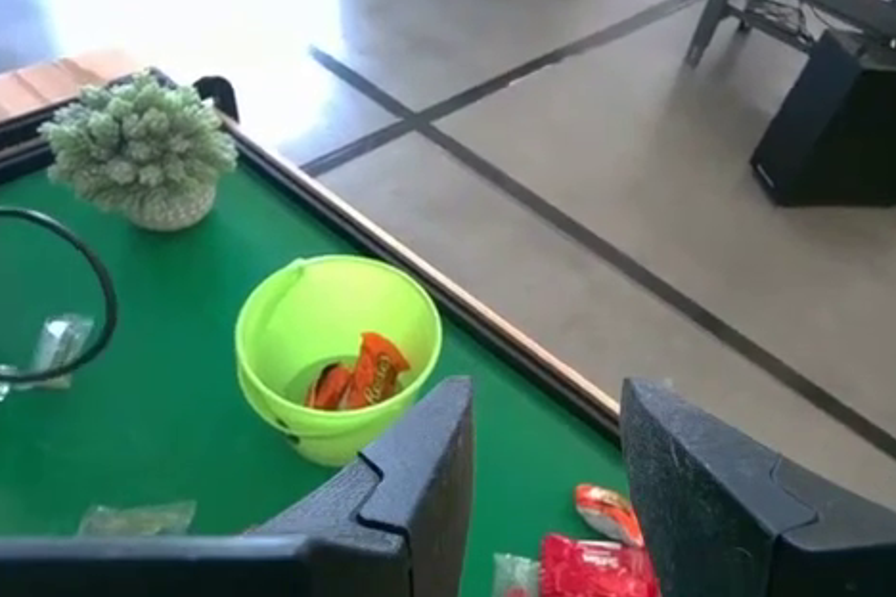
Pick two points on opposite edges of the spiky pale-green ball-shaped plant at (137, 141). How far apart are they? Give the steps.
Physical span ≈ 10.6 cm
Edges: (123, 82), (151, 198)
Span in the image = √((151 - 123)² + (198 - 82)²) = 119 px
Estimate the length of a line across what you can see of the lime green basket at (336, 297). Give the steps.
Physical span ≈ 15.3 cm
Edges: (262, 417), (406, 274)
Span in the image = √((406 - 262)² + (417 - 274)²) = 203 px
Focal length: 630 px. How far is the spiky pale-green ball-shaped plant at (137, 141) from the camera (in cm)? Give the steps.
Distance = focal length × physical span / span in the image = 630 × 10.6 / 119 = 56.1 cm
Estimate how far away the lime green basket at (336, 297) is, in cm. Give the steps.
Distance = focal length × physical span / span in the image = 630 × 15.3 / 203 = 47.5 cm
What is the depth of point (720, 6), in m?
2.757
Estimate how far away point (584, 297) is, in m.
1.860
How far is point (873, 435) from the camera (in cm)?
172.3
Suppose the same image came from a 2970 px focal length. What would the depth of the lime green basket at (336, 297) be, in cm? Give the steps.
Distance = focal length × physical span / span in the image = 2970 × 15.3 / 203 = 223.8 cm
